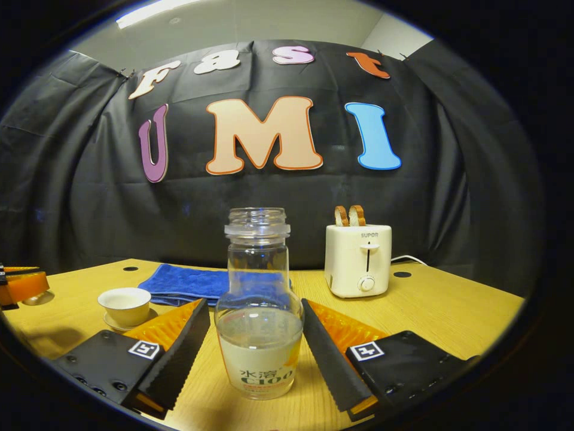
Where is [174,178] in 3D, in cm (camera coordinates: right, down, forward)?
(-38.9, -15.1, 57.5)

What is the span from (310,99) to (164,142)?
531mm

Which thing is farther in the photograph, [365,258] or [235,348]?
[365,258]

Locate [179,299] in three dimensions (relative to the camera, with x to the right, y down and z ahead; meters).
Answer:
(-0.197, 0.180, 0.286)

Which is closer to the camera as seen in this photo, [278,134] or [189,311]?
[189,311]

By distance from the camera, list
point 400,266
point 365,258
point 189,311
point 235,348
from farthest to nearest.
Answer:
point 400,266 → point 365,258 → point 189,311 → point 235,348

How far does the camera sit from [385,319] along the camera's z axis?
0.244 m

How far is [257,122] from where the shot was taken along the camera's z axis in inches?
21.80

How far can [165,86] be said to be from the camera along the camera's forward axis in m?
0.571

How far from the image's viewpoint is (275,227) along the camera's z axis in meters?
0.108

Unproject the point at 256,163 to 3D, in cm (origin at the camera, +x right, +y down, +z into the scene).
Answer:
(-8.9, -18.3, 56.1)

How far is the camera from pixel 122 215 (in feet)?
1.938

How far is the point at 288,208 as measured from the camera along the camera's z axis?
1.870 ft

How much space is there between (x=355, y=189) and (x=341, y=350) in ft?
1.777

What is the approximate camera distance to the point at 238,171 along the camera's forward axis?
1.856 feet

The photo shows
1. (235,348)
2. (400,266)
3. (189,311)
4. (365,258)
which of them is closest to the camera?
(235,348)

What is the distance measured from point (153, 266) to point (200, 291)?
0.396 m

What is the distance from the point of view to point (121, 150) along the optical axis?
578 millimetres

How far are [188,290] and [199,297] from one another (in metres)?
0.030

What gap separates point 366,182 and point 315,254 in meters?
0.298

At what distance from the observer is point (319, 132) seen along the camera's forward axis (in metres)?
0.556

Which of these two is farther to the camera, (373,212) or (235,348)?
(373,212)

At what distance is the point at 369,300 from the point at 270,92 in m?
0.773
